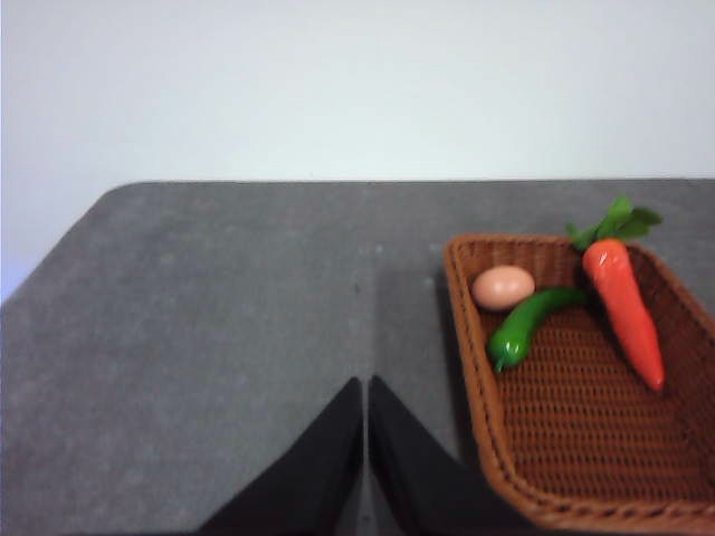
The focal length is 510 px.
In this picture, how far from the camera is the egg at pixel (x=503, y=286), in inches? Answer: Depth: 17.8 inches.
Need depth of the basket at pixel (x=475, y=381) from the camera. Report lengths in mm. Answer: 329 millimetres.
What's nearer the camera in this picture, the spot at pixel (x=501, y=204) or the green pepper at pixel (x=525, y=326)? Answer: The green pepper at pixel (x=525, y=326) is closest.
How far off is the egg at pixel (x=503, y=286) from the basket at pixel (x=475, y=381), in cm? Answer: It's about 14.6 centimetres.
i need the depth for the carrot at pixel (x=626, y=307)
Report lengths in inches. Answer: It's 16.7 inches away.
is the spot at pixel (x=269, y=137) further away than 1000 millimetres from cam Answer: No
